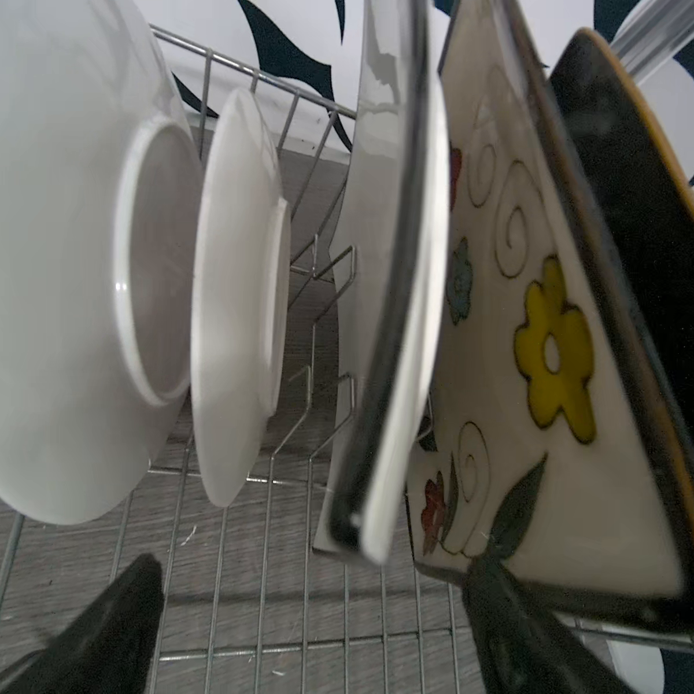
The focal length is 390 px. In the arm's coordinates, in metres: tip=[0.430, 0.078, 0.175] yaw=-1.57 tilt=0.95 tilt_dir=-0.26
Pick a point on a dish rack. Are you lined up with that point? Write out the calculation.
Dish rack: at (429, 596)
Where the gripper would land if it went straight down: (222, 558)
Offset right in the picture ≈ 0.146 m
Offset up in the picture ≈ -0.025 m
Picture right, in the arm's axes = (cos(yaw), sin(yaw)) = (cos(-1.57), sin(-1.57)) = (0.001, -1.000)
Picture up, in the arm's axes = (-sin(yaw), cos(yaw)) = (1.000, 0.001)
Move = offset right * picture right + offset up * picture up = 0.146 * (0.001, -1.000) + (-0.025) * (1.000, 0.001) = (-0.025, -0.146) m
Target = tip + move = (0.430, 0.078) + (-0.025, -0.146) = (0.405, -0.068) m
Distance to move = sqrt((-0.025)^2 + (-0.146)^2) = 0.148 m
Lined up (within 0.02 m)? 0.148 >= 0.02, so no
